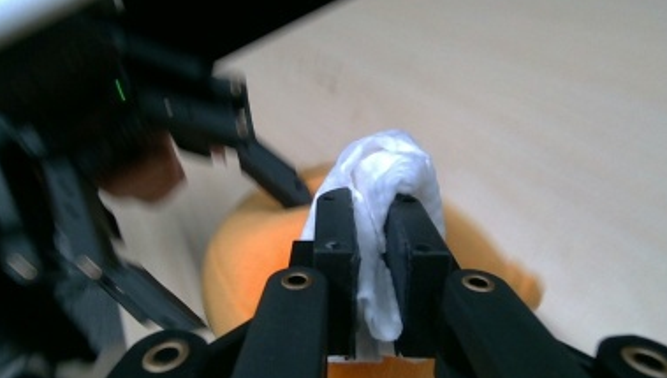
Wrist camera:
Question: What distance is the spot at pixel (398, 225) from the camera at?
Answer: 84 millimeters

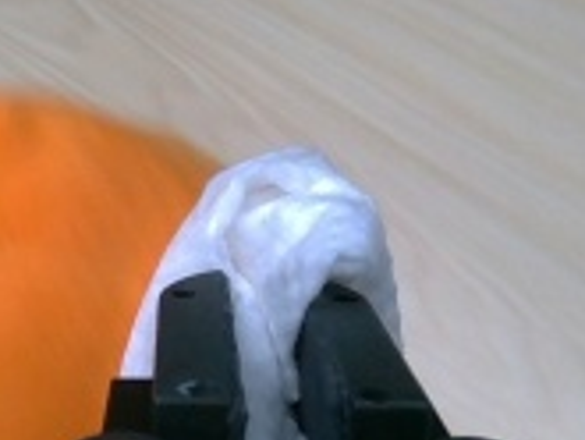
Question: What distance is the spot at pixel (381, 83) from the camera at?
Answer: 324 millimeters

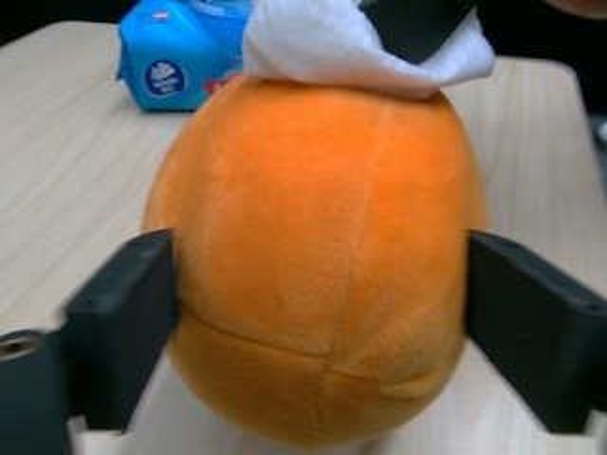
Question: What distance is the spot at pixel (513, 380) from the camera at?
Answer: 82 millimeters

